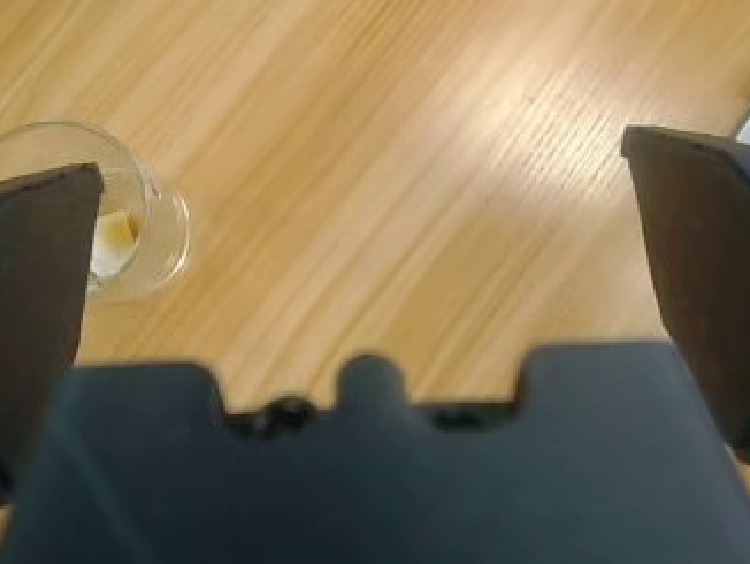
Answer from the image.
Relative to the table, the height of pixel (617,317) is 0.0 cm.
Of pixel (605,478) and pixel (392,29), pixel (392,29) is lower.
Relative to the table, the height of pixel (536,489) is 28.8 cm.
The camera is 33.7 cm above the table.
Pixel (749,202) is 25.2 cm above the table.
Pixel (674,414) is 28.4 cm above the table.
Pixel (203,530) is 28.9 cm above the table.
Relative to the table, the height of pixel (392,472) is 28.6 cm.
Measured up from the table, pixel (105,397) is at 28.0 cm.
